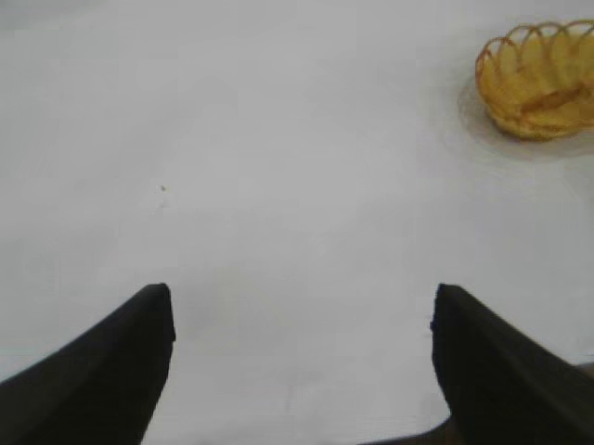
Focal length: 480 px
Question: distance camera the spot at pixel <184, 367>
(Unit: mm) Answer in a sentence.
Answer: In camera coordinates, the spot at pixel <184, 367> has a depth of 348 millimeters.

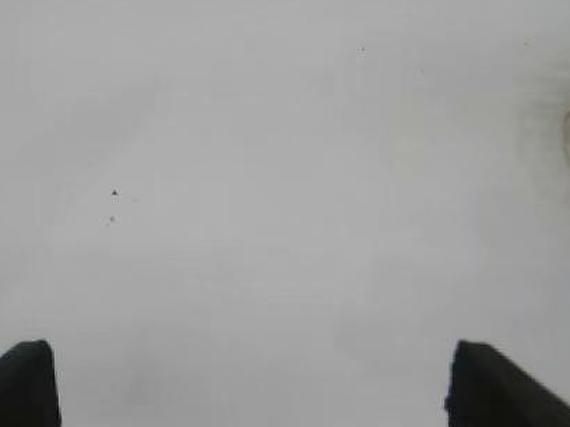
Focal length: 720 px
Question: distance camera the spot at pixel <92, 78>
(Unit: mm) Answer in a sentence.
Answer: In camera coordinates, the spot at pixel <92, 78> has a depth of 517 millimeters.

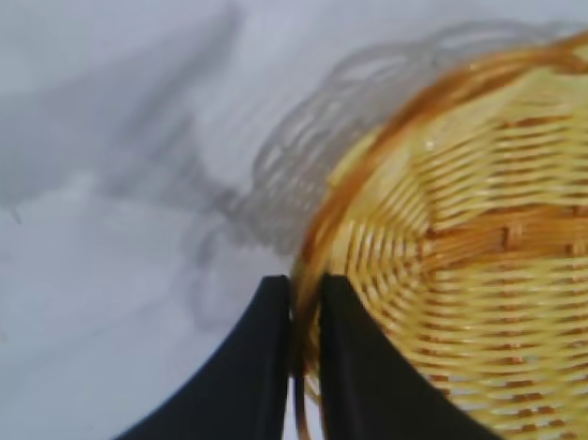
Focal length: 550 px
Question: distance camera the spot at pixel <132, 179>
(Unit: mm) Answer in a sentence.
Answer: In camera coordinates, the spot at pixel <132, 179> has a depth of 167 millimeters.

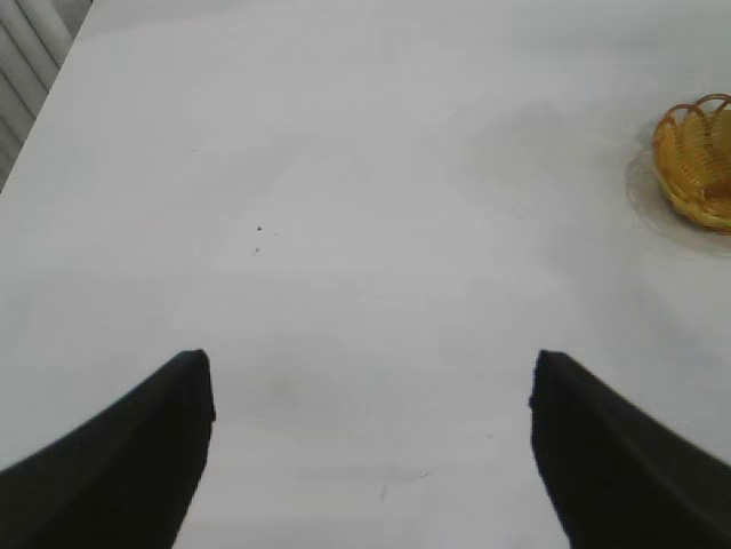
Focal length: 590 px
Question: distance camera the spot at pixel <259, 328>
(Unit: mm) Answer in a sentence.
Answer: In camera coordinates, the spot at pixel <259, 328> has a depth of 402 millimeters.

